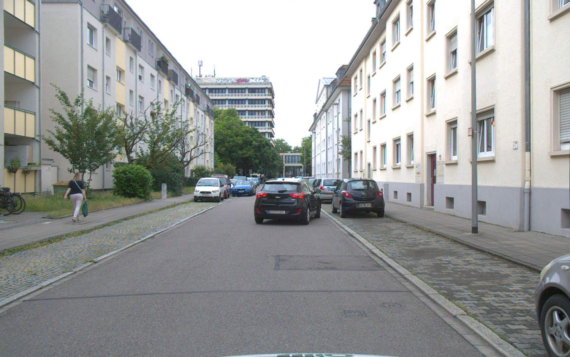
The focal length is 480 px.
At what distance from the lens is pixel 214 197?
30.6m

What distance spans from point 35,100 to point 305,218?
59.6 feet

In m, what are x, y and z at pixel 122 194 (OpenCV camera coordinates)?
(-9.72, 1.05, 27.82)

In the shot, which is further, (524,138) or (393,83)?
(393,83)

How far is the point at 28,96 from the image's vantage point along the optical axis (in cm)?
2549

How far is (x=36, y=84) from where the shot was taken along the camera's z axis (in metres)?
25.5

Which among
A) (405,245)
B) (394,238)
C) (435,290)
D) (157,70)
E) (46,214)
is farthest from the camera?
(157,70)

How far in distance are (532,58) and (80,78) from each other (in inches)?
1079

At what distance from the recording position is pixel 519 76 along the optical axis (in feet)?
41.1

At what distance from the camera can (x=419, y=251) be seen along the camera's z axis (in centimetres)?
999

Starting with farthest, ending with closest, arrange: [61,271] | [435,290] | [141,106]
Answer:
[141,106] → [61,271] → [435,290]

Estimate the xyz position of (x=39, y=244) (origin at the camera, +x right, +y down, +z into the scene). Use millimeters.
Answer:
(-5923, 1550, 11348)

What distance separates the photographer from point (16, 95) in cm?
2546

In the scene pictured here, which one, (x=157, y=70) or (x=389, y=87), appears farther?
(x=157, y=70)

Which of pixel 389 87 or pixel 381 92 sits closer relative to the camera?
pixel 389 87

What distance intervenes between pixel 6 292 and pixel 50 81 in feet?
90.2

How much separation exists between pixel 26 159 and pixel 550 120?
24018 mm

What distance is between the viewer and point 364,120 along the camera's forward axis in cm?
3654

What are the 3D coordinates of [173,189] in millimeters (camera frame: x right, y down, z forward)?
(-8592, 944, 35568)

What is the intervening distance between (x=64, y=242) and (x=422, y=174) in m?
14.8

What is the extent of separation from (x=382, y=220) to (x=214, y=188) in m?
15.8

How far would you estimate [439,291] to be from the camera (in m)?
6.44

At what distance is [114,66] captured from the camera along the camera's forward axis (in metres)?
37.5
